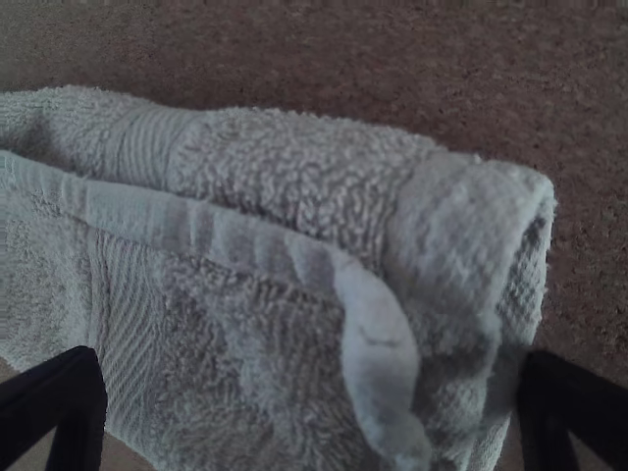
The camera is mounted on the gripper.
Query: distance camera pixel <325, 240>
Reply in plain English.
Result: The z-distance from the camera to pixel <325, 240> is 0.095 metres.
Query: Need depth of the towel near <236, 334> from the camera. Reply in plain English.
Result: The estimated depth of the towel near <236, 334> from the camera is 0.112 metres.
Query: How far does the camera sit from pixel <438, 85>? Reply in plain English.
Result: The range from the camera to pixel <438, 85> is 0.101 metres.
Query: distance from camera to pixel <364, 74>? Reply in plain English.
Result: The distance from the camera to pixel <364, 74> is 0.107 metres.
